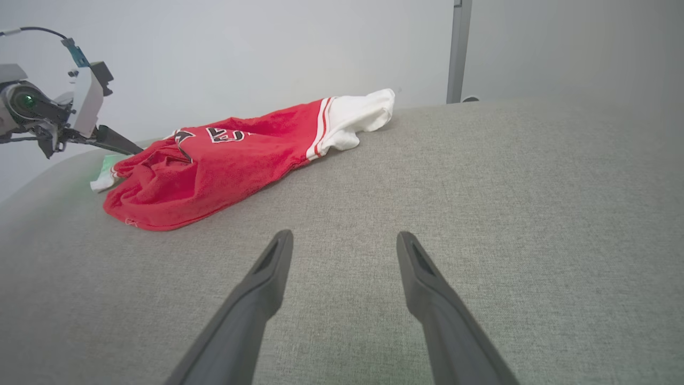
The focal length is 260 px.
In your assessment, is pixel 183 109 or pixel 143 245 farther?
pixel 183 109

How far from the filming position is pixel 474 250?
0.200 meters

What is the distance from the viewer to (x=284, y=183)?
0.967ft

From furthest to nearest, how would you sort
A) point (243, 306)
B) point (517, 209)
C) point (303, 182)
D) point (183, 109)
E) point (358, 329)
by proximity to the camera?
point (183, 109)
point (303, 182)
point (517, 209)
point (358, 329)
point (243, 306)

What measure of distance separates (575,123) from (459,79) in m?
0.314

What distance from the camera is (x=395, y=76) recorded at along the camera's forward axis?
22.46 inches

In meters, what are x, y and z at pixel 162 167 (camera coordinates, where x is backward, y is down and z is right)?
(-0.298, -0.027, -0.202)

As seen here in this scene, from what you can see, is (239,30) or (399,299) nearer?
(399,299)

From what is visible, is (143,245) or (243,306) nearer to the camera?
(243,306)

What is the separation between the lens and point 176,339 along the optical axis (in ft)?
0.642

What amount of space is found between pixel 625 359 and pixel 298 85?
62.8 cm

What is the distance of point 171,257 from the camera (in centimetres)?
24.8

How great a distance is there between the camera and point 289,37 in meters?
0.536

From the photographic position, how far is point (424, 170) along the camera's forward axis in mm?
273

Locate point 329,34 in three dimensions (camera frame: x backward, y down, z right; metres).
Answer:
(-0.526, -0.312, -0.019)

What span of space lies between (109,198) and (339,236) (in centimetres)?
29.4

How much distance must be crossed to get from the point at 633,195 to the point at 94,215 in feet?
1.903

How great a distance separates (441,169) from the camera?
0.270 meters

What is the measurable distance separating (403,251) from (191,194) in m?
0.251

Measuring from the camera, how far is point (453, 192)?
24.5cm

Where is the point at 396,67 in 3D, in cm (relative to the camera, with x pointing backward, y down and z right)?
(-55.8, -26.0, 12.1)

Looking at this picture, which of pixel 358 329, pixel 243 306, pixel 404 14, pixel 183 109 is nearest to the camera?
pixel 243 306

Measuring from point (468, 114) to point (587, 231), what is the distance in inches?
8.01
